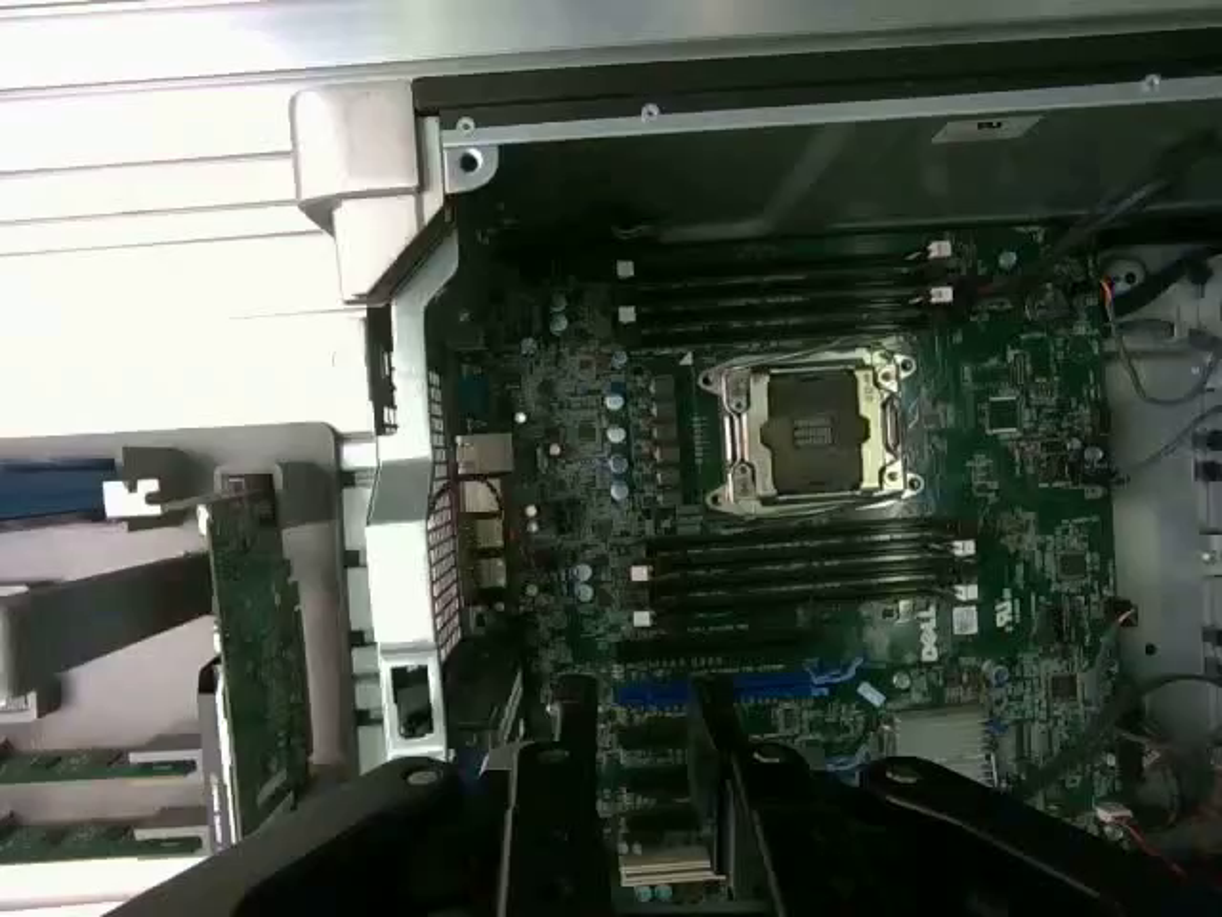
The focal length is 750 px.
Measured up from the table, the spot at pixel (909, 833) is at 11 inches.
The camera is 14 inches above the table.
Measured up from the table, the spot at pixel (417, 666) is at 6 inches.
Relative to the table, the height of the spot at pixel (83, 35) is 0 inches.
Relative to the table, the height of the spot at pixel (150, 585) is 2 inches.
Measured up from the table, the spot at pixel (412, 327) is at 6 inches.
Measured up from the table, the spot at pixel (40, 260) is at 0 inches.
